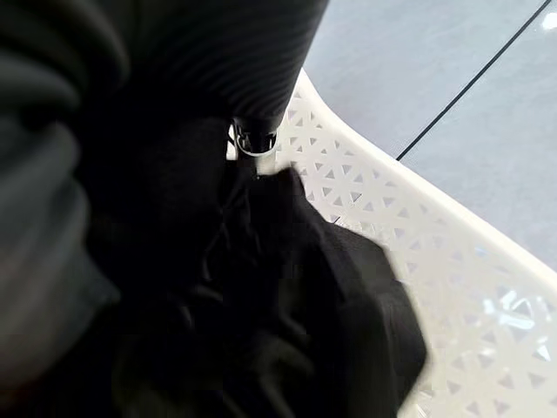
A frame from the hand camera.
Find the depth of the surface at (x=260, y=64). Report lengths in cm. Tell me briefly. 6 cm from the camera.
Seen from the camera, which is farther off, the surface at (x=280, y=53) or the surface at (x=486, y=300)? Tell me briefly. I'd go with the surface at (x=486, y=300).
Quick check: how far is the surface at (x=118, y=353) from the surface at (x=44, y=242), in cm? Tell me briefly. The distance is about 3 cm.
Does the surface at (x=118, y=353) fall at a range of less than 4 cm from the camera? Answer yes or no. no
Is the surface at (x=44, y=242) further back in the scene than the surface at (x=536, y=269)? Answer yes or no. no
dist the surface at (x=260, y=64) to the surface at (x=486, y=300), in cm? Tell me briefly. My estimate is 15 cm.
